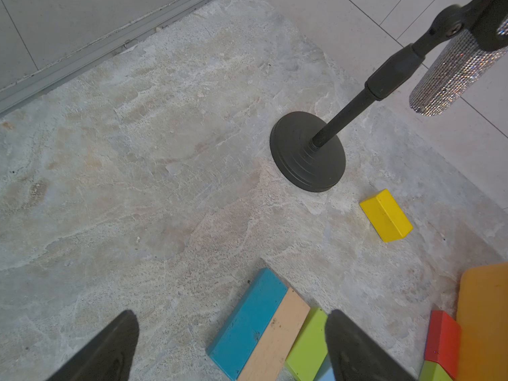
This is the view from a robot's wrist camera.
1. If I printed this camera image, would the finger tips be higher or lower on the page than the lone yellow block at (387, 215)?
lower
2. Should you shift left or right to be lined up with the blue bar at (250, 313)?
right
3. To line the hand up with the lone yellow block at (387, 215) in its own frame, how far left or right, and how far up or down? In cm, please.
19.2 cm right, then 6.5 cm down
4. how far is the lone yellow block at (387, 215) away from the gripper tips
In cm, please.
26.6 cm
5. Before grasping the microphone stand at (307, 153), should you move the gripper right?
yep
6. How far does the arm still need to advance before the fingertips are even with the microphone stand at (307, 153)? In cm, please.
21.0 cm
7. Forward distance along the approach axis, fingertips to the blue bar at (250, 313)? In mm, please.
69 mm
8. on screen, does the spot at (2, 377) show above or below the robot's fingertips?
below
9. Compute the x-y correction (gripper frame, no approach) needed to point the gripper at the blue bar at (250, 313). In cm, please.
1.5 cm right, then 9.3 cm down
